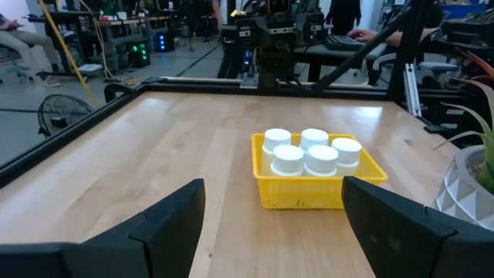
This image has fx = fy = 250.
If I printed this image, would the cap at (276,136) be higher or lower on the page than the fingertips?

The cap at (276,136) is higher in the image.

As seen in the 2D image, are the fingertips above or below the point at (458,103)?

The fingertips appear below the point at (458,103) in the 2D image.

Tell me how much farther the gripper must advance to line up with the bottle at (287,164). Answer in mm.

Looks like 167 mm.

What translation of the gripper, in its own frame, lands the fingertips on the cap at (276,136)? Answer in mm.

Move the gripper 26 mm right, 52 mm down and 220 mm forward.

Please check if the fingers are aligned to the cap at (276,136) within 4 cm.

no

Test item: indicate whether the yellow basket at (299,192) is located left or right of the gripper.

Confirmed: right.

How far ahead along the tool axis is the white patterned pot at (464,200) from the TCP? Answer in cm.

Around 4.6 cm forward.

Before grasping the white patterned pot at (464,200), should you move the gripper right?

yes

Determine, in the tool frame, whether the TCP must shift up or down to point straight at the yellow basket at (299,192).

It's down in the gripper's frame.

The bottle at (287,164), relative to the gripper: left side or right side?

It's right for the bottle at (287,164).

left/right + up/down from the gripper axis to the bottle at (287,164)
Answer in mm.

Go 34 mm right and 69 mm down.

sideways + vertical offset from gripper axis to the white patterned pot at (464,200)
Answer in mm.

Go 133 mm right and 38 mm down.

